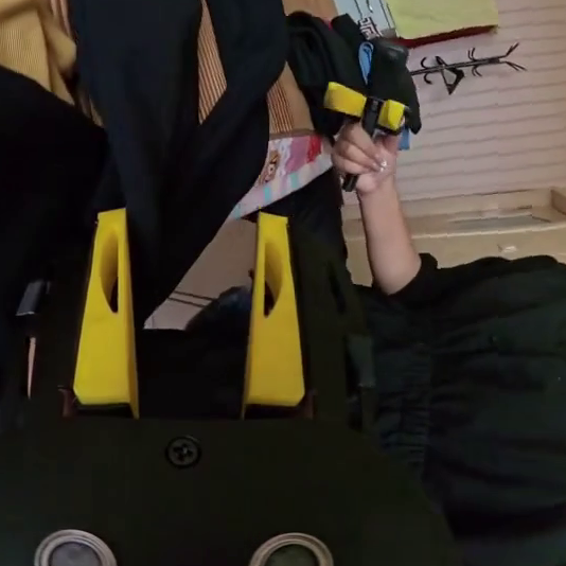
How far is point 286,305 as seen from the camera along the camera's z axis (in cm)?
8.9

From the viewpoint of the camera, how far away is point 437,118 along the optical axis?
2.40 meters

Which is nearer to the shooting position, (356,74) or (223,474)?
(223,474)

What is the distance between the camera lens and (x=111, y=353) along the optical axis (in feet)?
0.22

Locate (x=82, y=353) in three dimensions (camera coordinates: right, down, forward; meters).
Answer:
(-0.048, 0.020, 0.063)

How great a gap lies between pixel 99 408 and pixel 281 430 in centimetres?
4.1

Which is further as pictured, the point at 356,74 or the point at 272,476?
the point at 356,74

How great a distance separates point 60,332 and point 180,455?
4.5cm

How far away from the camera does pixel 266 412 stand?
2.73 inches

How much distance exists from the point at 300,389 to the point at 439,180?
3.27 meters

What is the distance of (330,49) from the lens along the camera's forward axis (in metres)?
0.54

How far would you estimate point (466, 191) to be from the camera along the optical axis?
8.864ft

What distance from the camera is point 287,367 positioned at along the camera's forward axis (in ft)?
0.25

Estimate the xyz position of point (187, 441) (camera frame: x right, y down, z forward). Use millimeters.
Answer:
(-16, 31, 53)

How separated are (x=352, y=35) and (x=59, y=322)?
3.275 feet

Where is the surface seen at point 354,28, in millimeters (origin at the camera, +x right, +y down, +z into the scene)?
(272, -729, 689)

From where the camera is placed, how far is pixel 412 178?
2847 millimetres

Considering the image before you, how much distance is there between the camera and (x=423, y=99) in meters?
2.32

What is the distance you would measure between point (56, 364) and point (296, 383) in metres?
0.06
